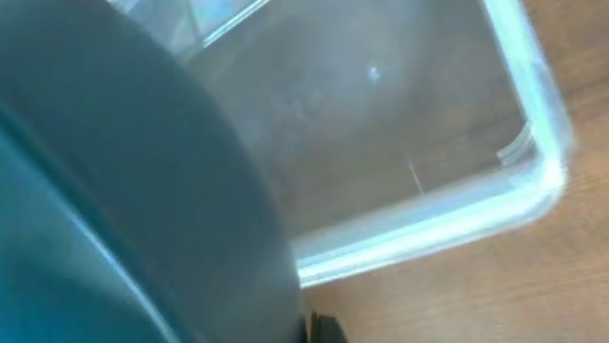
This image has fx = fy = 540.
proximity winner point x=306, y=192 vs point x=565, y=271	point x=565, y=271
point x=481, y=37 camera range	28 cm
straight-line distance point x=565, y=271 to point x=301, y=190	17 cm
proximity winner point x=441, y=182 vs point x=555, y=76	point x=555, y=76
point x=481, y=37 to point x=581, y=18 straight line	5 cm
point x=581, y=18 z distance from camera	25 cm
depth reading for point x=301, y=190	37 cm
